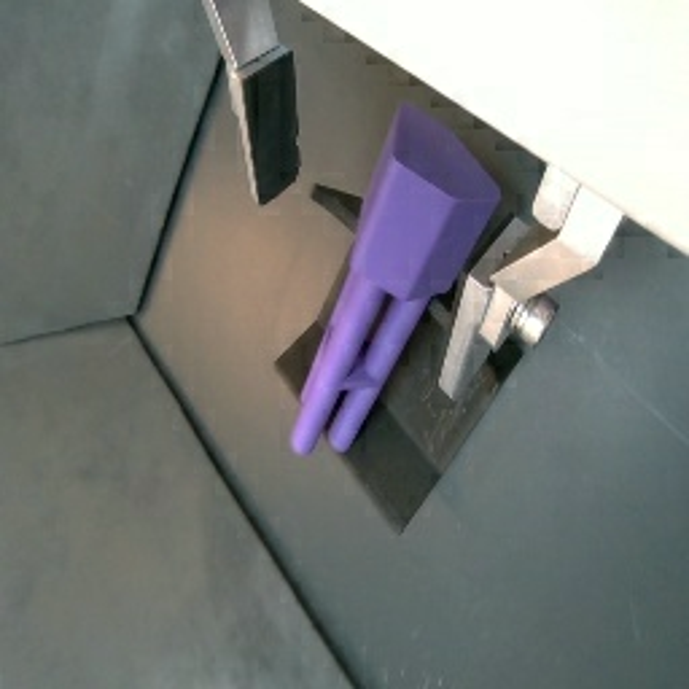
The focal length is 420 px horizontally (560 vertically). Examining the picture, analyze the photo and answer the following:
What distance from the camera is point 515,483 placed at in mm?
254

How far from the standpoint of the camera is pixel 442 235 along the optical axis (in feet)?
0.533

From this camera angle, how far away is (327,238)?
306 millimetres

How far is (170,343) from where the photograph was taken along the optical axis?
0.406 meters

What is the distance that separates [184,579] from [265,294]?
7.42 inches

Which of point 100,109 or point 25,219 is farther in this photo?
point 25,219

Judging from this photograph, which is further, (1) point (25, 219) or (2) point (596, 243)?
(1) point (25, 219)

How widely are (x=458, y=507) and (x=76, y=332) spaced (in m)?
0.389

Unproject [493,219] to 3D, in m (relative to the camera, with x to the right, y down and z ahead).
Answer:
(0.093, -0.056, 0.248)

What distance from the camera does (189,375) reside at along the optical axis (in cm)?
39.6

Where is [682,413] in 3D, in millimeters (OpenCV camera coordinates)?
(174, 26, 209)

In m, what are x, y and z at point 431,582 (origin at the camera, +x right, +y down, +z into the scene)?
(0.065, 0.123, 0.287)

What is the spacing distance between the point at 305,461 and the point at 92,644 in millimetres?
199

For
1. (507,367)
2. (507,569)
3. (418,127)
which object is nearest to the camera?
(418,127)

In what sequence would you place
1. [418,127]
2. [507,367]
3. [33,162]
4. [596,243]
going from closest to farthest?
[596,243] < [418,127] < [507,367] < [33,162]

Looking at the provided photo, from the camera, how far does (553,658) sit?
251 millimetres

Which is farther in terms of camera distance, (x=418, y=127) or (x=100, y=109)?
(x=100, y=109)

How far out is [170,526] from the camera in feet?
1.177

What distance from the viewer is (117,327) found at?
429mm

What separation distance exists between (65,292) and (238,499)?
0.745ft

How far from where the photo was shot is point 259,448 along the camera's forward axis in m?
0.358

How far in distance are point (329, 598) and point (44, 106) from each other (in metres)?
0.377

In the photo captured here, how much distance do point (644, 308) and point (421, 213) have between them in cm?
14.0
